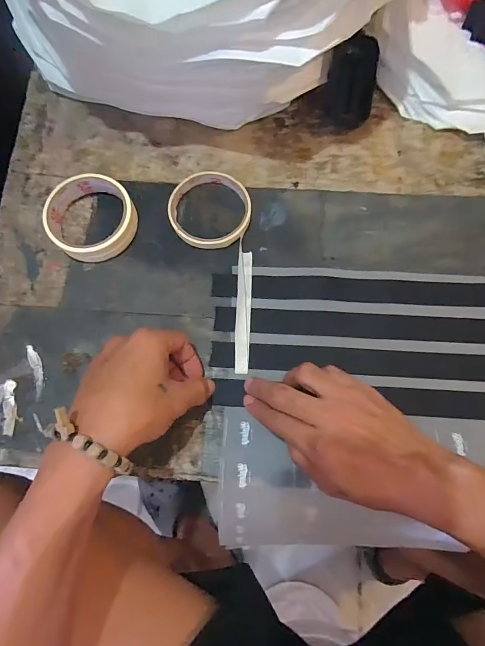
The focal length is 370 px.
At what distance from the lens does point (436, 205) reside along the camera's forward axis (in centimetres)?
39.9

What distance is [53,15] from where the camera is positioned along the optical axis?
314 mm

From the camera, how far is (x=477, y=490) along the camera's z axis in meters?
0.250

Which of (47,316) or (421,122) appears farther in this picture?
(421,122)

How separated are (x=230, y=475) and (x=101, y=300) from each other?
8.37 inches

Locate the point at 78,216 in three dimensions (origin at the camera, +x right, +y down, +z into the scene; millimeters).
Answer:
(-178, -116, 397)

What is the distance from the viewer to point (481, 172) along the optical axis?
1.319ft

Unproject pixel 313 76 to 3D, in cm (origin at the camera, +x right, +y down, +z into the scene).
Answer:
(7.9, -27.2, 40.3)

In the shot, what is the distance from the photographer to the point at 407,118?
1.388 ft

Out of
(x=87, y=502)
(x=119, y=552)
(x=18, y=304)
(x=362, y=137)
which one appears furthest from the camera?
(x=362, y=137)

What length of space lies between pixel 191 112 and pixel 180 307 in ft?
0.739

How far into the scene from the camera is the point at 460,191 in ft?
1.301

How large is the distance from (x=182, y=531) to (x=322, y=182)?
0.564m

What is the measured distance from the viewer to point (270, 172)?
0.409m

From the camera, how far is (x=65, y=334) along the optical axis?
1.189 feet

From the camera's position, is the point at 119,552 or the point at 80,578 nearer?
the point at 80,578

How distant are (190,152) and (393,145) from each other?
23.1 cm

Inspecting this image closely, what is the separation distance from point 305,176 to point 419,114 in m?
0.153

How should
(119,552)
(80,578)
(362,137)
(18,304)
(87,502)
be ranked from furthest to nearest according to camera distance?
(362,137) > (18,304) > (119,552) > (80,578) > (87,502)

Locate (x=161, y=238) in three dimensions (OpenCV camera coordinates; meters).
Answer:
(-0.086, -0.090, 0.388)

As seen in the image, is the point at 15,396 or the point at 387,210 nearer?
the point at 15,396

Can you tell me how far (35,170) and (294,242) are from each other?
0.299m

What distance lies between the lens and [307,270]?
1.248 feet
